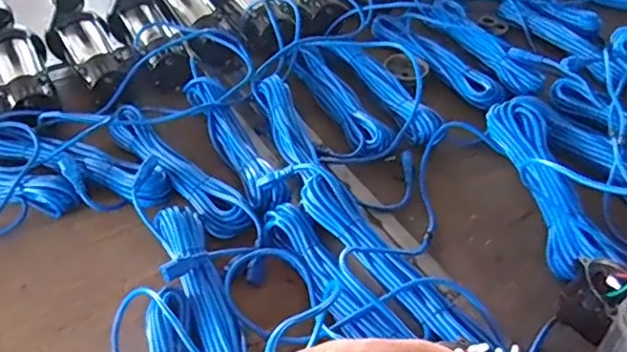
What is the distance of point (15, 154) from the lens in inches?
40.00

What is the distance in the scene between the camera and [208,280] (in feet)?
2.59

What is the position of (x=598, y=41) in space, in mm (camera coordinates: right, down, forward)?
(619, -292, 1319)

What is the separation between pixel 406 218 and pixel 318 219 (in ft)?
0.54

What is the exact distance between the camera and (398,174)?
3.299 feet

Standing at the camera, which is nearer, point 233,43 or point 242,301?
point 242,301

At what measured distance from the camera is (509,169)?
1.00 meters

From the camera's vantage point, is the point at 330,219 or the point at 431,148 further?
the point at 431,148

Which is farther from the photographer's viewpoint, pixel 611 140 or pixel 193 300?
pixel 611 140

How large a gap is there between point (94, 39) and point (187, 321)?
73.1cm

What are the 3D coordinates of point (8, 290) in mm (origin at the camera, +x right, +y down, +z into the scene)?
(-430, 161, 839)

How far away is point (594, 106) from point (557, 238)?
0.37 meters

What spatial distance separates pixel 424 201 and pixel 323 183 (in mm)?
190

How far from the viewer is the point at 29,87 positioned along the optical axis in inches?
42.18

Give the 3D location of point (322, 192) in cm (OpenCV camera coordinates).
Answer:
(1.2, 2.3, 84.2)

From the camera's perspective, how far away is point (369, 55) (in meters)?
1.21

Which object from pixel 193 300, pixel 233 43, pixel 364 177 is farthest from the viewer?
pixel 233 43

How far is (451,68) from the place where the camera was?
1.21 m

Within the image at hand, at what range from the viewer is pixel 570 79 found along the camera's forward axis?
3.780 ft

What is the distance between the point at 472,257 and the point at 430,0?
702 mm

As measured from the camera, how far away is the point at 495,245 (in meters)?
0.90

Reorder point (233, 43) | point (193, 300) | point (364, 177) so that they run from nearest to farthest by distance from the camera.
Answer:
point (193, 300)
point (364, 177)
point (233, 43)

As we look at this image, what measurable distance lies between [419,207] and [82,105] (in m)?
0.70
